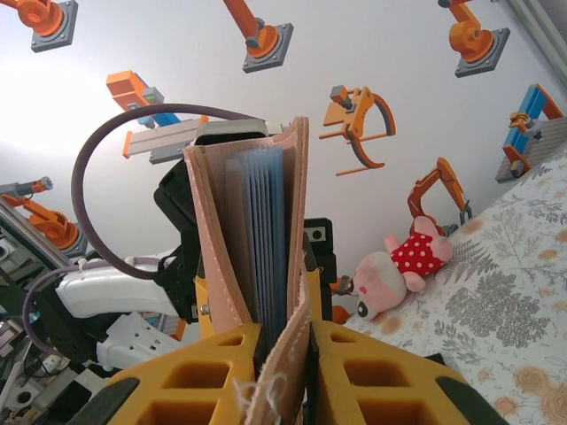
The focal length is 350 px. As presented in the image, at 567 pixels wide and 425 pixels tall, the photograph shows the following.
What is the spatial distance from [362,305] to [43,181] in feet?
2.254

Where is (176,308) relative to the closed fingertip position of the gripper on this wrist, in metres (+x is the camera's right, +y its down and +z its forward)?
(-0.108, 0.063, 0.255)

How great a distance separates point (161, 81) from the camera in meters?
0.682

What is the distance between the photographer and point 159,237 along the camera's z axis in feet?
2.446

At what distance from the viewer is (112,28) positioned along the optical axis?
65.8 cm

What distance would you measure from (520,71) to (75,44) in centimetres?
87.3

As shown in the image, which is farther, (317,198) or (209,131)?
(317,198)

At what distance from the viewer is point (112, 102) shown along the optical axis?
68.8 centimetres

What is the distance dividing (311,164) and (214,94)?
0.238 meters

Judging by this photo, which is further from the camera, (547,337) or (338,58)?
(338,58)

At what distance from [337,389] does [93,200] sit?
0.782 metres

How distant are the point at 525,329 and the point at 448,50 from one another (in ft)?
1.742

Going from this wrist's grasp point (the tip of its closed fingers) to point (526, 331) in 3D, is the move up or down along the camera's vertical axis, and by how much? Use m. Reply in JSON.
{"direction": "down", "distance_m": 0.107}

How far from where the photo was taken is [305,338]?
0.079 m

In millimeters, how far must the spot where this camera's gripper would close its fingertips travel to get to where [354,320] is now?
638

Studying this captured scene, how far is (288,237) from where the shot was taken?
9.4 cm

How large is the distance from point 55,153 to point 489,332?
2.699 feet

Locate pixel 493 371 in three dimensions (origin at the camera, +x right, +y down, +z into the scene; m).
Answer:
(0.241, 0.184, 0.397)

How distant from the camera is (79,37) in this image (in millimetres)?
661

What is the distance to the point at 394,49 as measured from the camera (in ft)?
2.221

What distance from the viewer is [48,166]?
0.711 metres

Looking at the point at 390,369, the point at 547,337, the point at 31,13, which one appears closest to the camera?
the point at 390,369

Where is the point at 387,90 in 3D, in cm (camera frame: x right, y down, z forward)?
(20.6, -24.2, 69.4)

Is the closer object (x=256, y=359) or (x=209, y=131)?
(x=256, y=359)

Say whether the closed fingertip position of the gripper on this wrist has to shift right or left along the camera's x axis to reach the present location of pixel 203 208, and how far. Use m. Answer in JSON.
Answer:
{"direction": "left", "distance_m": 0.022}

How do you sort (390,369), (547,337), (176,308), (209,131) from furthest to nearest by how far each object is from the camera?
1. (547,337)
2. (176,308)
3. (209,131)
4. (390,369)

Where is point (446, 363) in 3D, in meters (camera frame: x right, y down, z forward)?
(0.212, 0.199, 0.453)
